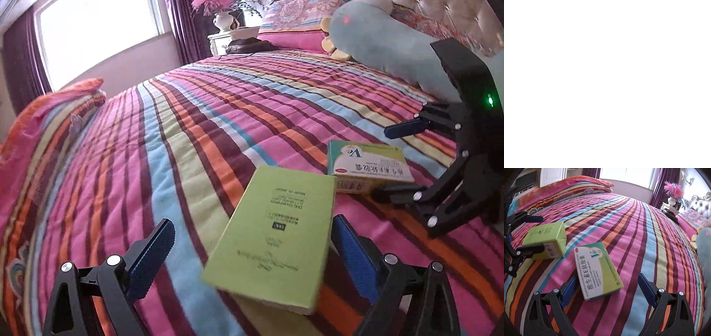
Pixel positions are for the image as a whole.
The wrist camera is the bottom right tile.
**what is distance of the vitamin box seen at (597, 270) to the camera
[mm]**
103 mm.

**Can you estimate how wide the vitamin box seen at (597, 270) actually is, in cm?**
5.1 cm.

